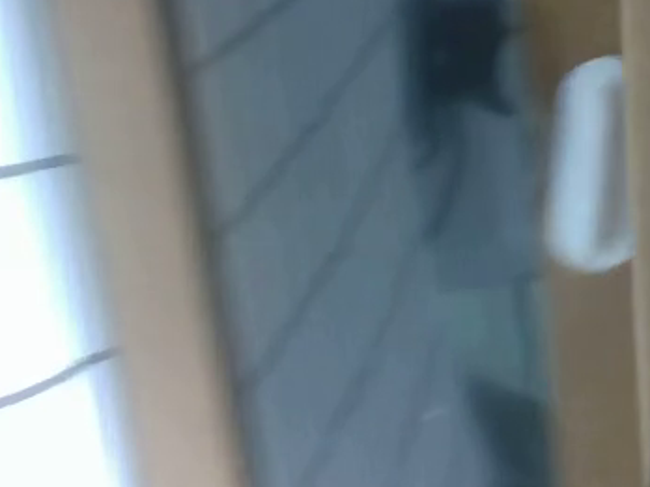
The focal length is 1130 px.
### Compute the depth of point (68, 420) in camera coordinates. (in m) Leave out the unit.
0.26

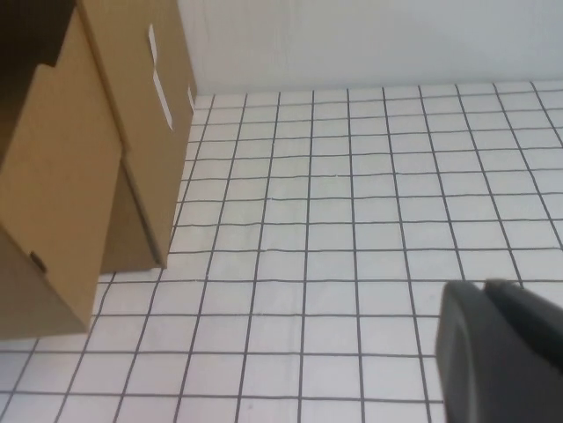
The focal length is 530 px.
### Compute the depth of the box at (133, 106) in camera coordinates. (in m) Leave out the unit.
0.44

